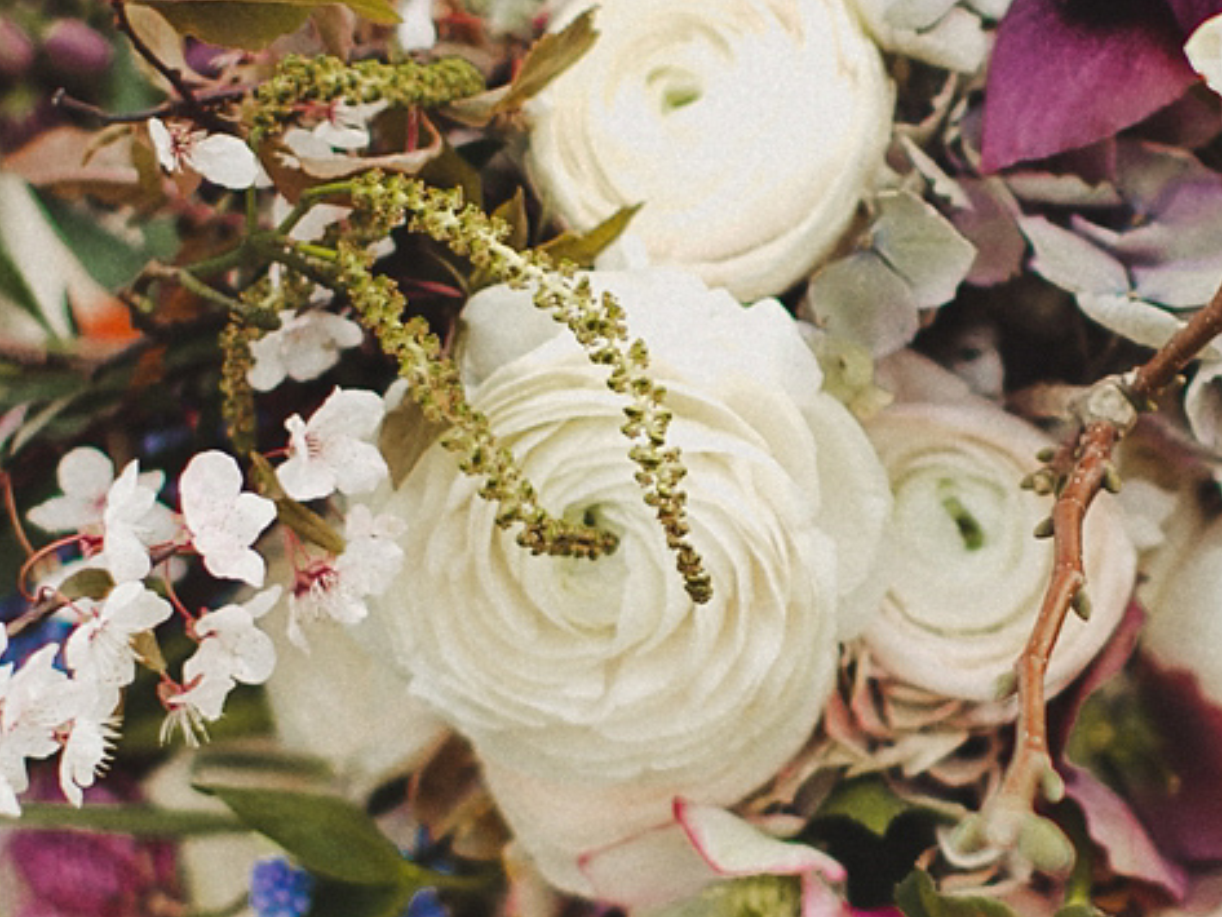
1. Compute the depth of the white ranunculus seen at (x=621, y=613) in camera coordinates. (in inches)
approx. 26.0 in
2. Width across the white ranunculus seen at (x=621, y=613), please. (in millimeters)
approx. 88 mm
